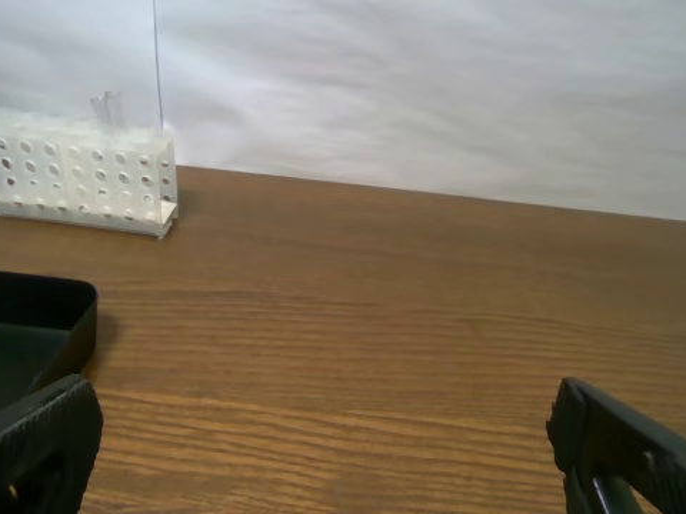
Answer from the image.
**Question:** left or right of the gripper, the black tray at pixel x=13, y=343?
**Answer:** left

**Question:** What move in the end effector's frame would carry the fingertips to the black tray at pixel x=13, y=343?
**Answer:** left: 223 mm, down: 133 mm, forward: 184 mm

